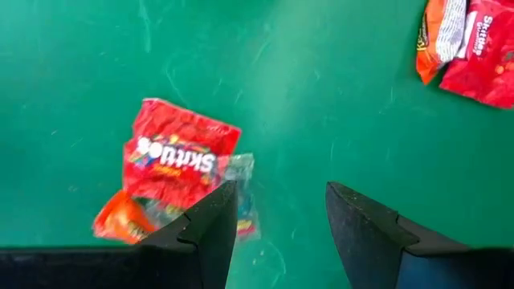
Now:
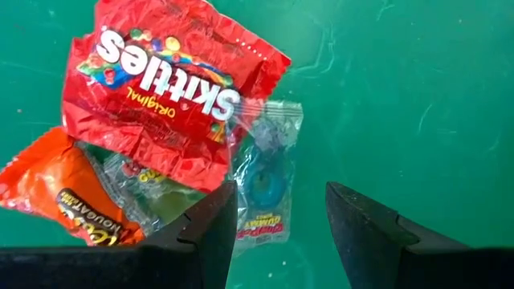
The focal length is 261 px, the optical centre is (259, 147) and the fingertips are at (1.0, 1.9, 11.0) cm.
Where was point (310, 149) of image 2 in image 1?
[262, 179]
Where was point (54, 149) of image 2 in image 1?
[120, 201]
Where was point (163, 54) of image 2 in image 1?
[169, 143]
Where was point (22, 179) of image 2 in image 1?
[107, 220]
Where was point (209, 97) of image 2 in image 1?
[197, 160]
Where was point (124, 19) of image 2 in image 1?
[149, 130]
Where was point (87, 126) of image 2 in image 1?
[136, 187]
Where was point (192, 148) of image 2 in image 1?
[192, 189]
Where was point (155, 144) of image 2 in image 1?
[172, 191]
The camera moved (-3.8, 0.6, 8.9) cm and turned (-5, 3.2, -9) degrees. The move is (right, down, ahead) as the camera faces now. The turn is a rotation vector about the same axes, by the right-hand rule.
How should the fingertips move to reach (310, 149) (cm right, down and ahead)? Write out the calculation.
Same point in image 1: (262, 179)
Lens distortion: small
Without the rotation = (262, 179) rotated by (5, -3.2, 9) degrees = (244, 155)
Disparity in x = 244 - 310 = -66 px
Pixels from centre = 244 - 259 = -15 px
Depth = (focal length * move right - pixels from centre * move ahead) / disparity = (261 * (-3.8) - (-15) * 8.9) / (-66) = (-991.8 - (-133.5)) / (-66) = -858.3 / (-66) = 13.0 cm
Right of the camera = (x - centre x) * depth / focal length = (310 - 259) * 13.0 / 261 = 2.5 cm
Down from the camera = (y - centre y) * depth / focal length = (149 - 147) * 13.0 / 261 = 0.1 cm
From the fingertips = (right, down, depth) - fingertips = (2.5, 0.1, 13.0) - (1.0, 1.9, 11.0) = (1.5, -1.8, 2.0) cm
Between the fingers? no
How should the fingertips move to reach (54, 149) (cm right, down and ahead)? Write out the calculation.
Same point in image 1: (120, 201)
Lens distortion: small
Without the rotation = (120, 201) rotated by (5, -3.2, 9) degrees = (97, 155)
Disparity in x = 97 - 54 = 43 px
Pixels from centre = 97 - 259 = -162 px
Depth = (focal length * move right - pixels from centre * move ahead) / disparity = (261 * (-3.8) - (-162) * 8.9) / 43 = (-991.8 - (-1441.8)) / 43 = 450 / 43 = 10.5 cm
Right of the camera = (x - centre x) * depth / focal length = (54 - 259) * 10.5 / 261 = -8.2 cm
Down from the camera = (y - centre y) * depth / focal length = (149 - 147) * 10.5 / 261 = 0.1 cm
From the fingertips = (right, down, depth) - fingertips = (-8.2, 0.1, 10.5) - (1.0, 1.9, 11.0) = (-9.2, -1.8, -0.5) cm
Between the fingers? no
